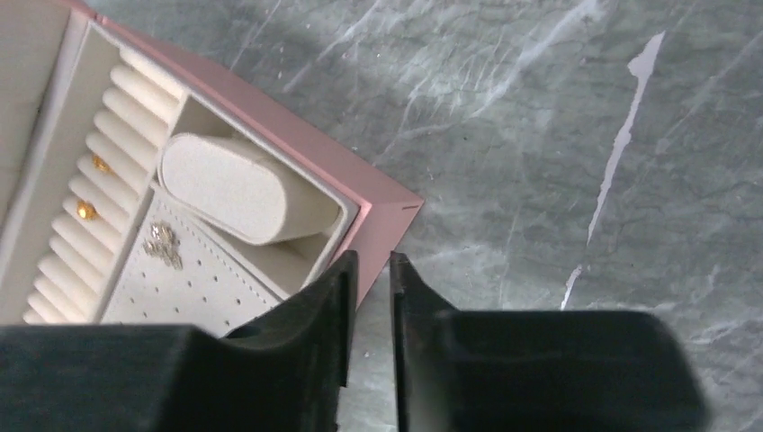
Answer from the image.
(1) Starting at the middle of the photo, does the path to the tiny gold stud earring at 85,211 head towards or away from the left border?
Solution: towards
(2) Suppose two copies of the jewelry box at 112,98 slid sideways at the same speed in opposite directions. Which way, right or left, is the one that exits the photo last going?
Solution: right
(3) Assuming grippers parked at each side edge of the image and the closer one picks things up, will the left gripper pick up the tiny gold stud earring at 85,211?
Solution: yes
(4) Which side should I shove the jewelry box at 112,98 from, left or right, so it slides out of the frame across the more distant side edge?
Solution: left
